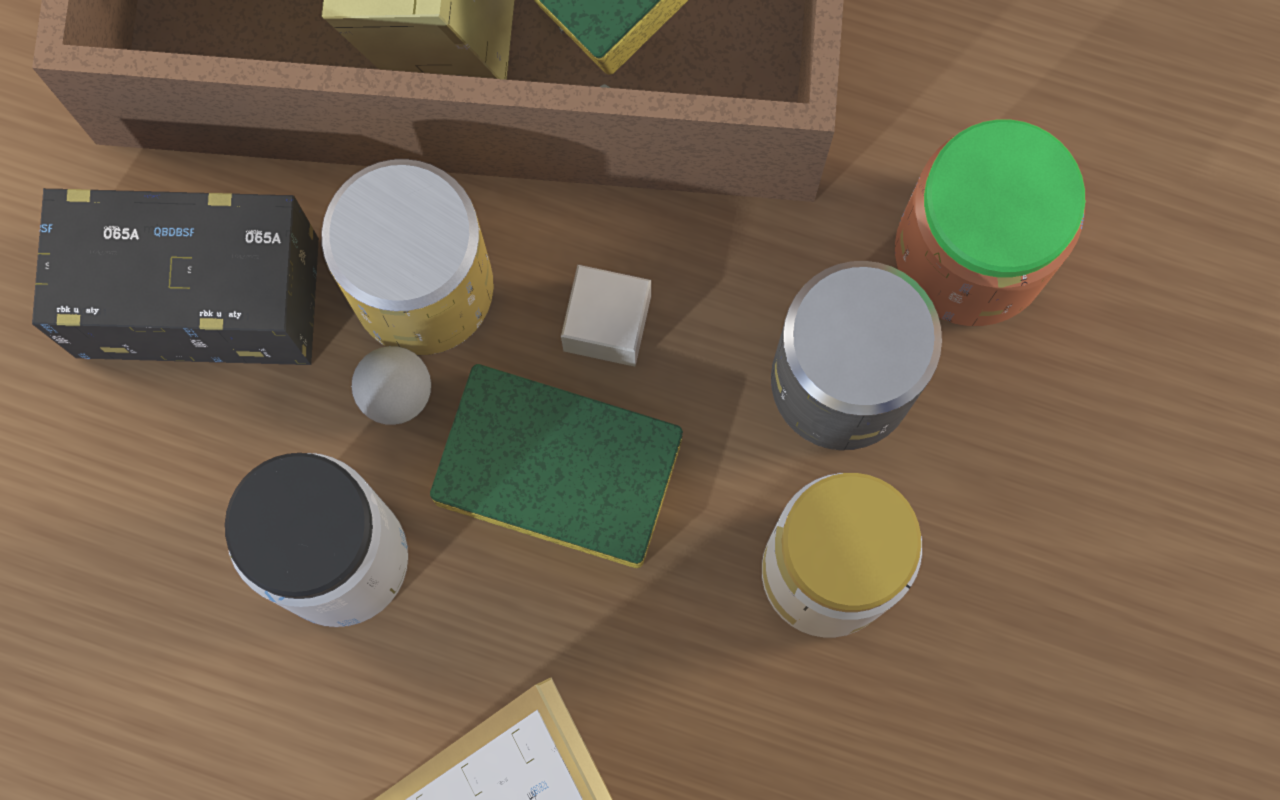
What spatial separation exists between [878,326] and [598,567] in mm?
200

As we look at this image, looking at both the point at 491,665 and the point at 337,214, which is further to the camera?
the point at 491,665

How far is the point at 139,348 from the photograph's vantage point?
3.523ft

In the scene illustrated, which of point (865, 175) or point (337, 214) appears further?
point (865, 175)

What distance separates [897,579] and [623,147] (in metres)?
0.261

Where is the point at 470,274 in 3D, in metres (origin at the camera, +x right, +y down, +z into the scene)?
(-0.081, -0.060, 1.013)

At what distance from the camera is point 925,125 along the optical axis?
112.7cm

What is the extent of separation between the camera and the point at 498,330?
1.107m

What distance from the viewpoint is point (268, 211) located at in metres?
1.034

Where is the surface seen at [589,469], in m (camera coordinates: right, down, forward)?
(-0.025, 0.035, 1.066)

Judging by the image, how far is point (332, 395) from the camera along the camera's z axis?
3.611ft

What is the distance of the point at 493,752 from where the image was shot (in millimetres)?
920

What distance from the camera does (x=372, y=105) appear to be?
3.350ft

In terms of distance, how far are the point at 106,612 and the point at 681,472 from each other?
0.300 m

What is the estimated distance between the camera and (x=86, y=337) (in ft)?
3.448

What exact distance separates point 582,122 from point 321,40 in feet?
0.625
